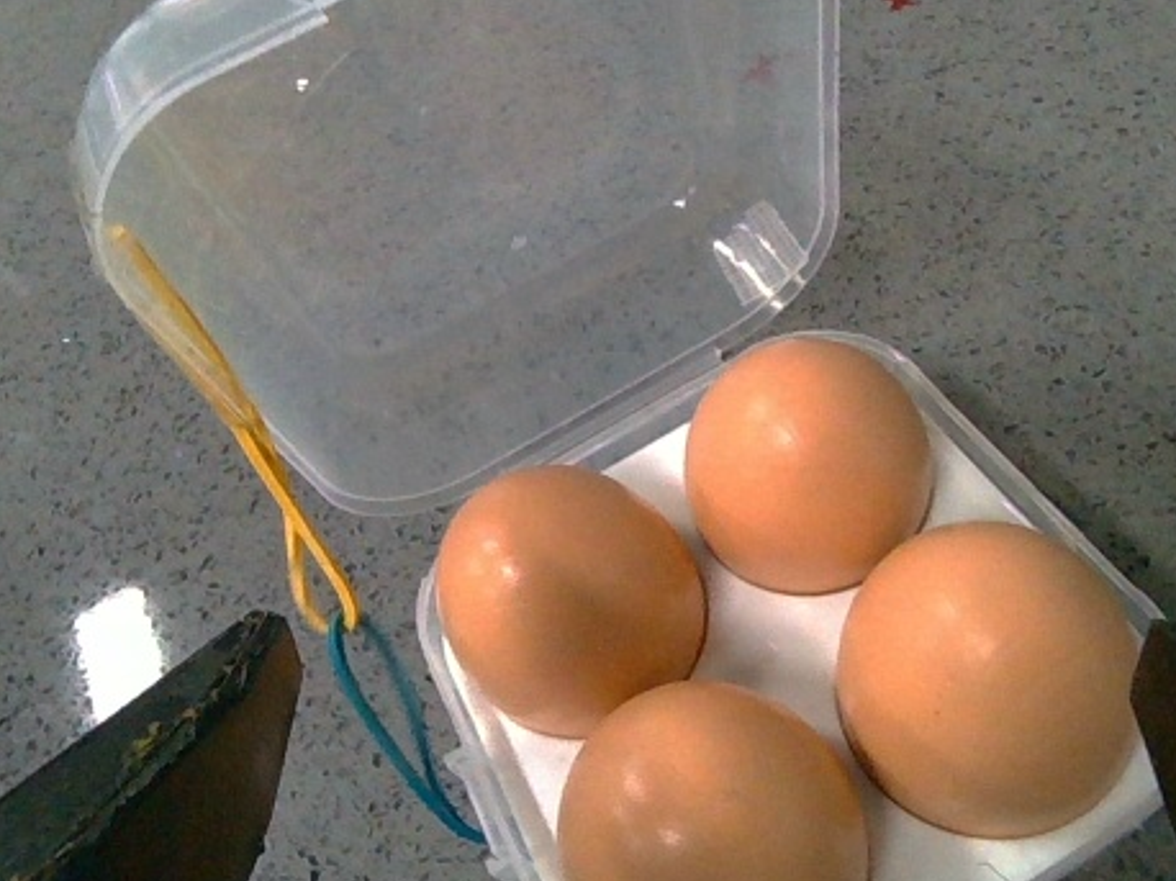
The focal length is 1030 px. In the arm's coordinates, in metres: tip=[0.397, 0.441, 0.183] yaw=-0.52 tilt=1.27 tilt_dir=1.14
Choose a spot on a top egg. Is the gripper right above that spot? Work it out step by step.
Top egg: at (810, 455)
Spot straight below the gripper: (753, 790)
Offset right in the picture ≈ 0.012 m
Offset up in the picture ≈ 0.049 m
Picture right, in the arm's axes = (cos(yaw), sin(yaw)) = (cos(-0.52), sin(-0.52)) = (0.868, -0.497)
Picture up, in the arm's axes = (-sin(yaw), cos(yaw)) = (0.497, 0.868)
Move = offset right · picture right + offset up · picture up = 0.012 · (0.868, -0.497) + 0.049 · (0.497, 0.868) = (0.035, 0.037) m
Target = tip + move = (0.397, 0.441) + (0.035, 0.037) = (0.432, 0.478) m
Length of the move = √(0.035² + 0.037²) = 0.051 m
Lined up (within 0.02 m)? 0.051 ≥ 0.02, so no
